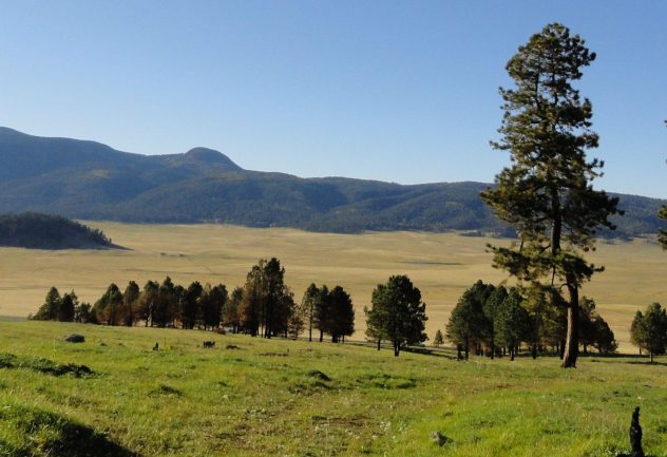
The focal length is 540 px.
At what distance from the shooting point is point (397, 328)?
2640 inches

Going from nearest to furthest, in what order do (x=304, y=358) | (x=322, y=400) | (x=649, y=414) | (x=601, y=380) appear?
(x=649, y=414) < (x=322, y=400) < (x=601, y=380) < (x=304, y=358)

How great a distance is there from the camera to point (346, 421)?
1578 centimetres

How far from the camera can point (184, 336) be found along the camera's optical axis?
53.4 m

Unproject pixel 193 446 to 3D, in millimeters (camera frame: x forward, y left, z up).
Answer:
(11984, 3101, -4844)

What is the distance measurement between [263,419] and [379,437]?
11.3 feet

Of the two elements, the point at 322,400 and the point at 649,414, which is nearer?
the point at 649,414

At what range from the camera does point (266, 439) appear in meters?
13.1

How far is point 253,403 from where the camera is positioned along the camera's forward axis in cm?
1736

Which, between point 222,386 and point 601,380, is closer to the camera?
point 222,386

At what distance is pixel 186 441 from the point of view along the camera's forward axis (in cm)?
1229

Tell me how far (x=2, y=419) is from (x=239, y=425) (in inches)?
236

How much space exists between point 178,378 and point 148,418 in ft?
24.0

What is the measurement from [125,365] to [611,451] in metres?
18.1

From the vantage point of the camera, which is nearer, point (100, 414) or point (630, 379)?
point (100, 414)

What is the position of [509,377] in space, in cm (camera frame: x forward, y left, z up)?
(2645, -860, -728)

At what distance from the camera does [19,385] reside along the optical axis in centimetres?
1481

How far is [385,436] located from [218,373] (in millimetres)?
10033

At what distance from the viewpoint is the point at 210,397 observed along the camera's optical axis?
57.5 ft

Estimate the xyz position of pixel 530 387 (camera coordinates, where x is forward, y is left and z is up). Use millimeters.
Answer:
(22594, -8229, -6662)

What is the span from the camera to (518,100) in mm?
31953

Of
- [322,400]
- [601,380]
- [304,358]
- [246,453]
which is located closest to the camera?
[246,453]

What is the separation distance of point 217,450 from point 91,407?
3986 millimetres
